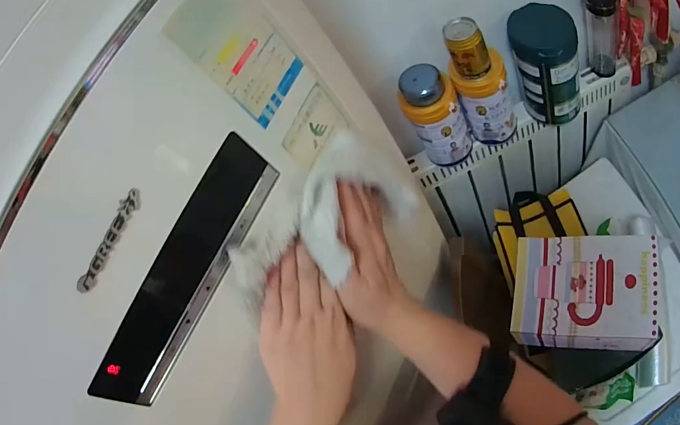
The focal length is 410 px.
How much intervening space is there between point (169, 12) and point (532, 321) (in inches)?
20.86

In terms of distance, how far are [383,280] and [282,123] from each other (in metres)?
0.154

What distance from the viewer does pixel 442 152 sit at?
745mm

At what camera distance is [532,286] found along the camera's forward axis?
51.5 centimetres

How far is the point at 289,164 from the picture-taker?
320 millimetres

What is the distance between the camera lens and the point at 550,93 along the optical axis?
0.639 m

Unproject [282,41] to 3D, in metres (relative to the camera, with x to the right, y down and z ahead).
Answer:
(-0.038, -0.127, 0.283)

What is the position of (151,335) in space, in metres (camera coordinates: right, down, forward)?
(-0.128, 0.085, 0.251)

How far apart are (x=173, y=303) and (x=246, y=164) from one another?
11.2cm

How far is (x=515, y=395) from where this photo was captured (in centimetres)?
31.2

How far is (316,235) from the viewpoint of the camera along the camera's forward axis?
0.309 meters

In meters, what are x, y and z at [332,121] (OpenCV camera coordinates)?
(-0.005, -0.079, 0.350)

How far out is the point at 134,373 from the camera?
0.246 m

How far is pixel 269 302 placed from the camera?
1.029 feet

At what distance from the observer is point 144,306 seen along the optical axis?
0.241 m
